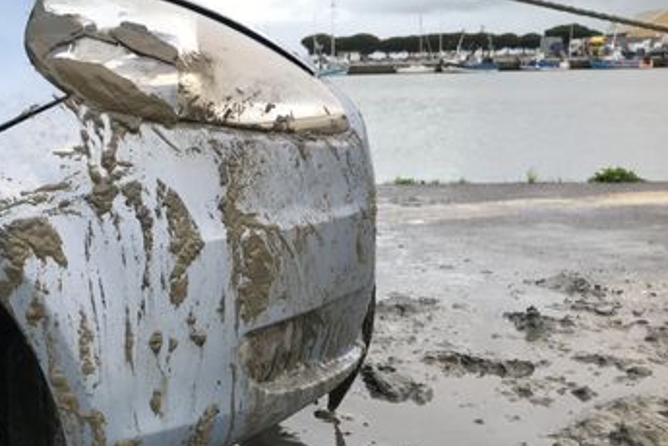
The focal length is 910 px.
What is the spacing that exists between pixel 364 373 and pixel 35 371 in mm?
1815

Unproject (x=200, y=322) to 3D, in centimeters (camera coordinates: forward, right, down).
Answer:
(173, -26, 19)

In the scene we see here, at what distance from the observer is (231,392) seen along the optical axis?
1.82 meters

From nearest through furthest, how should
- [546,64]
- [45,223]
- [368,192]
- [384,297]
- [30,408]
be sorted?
[45,223]
[30,408]
[368,192]
[384,297]
[546,64]

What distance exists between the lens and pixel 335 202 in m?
2.12

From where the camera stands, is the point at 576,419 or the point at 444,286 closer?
the point at 576,419

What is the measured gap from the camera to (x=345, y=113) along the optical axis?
232 cm

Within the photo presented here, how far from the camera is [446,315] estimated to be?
13.8 ft

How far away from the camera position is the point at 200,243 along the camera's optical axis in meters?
1.72

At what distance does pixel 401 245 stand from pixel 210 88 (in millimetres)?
4257

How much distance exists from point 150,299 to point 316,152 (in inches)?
23.9

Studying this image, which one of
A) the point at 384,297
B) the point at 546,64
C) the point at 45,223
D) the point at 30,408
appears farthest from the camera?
the point at 546,64

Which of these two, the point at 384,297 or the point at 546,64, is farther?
the point at 546,64

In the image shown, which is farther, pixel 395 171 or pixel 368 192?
pixel 395 171

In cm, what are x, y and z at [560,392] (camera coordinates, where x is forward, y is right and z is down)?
(324, 79, 59)

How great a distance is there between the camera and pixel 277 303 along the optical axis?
189 centimetres

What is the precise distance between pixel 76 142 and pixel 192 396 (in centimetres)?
53

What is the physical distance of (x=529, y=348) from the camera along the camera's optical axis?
12.3 ft

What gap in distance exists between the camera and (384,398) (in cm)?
320

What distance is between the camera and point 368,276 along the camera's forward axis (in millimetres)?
2295

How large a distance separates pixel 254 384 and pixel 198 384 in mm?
159

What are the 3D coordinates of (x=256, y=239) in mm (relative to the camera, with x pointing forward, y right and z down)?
(1835, -156, 33)

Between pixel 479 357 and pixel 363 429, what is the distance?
2.68 feet
